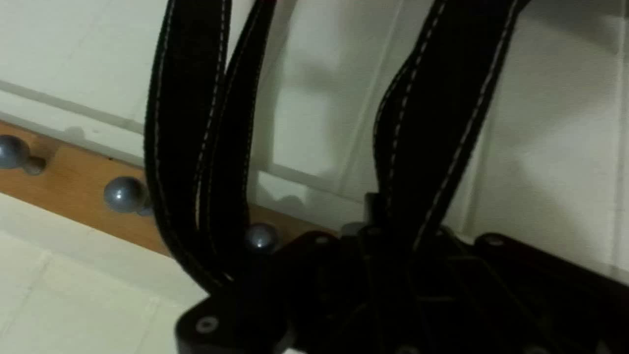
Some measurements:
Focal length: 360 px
- the spot at <368, 149> depth (from camera): 245 mm
- spatial distance the spot at <505, 197> to the spot at <589, 156>: 65 mm
- camera-to-spot at <505, 197> distance: 233 mm
- viewer distance to the spot at <512, 134>: 249 mm
- estimated depth of the spot at <545, 55>: 269 mm
- direct distance the spot at <555, 180>–the spot at <100, 145>: 304 mm
- Distance (the spot at <368, 149>, the spot at <545, 55>): 155 mm
- the spot at <100, 145> z-depth: 245 mm
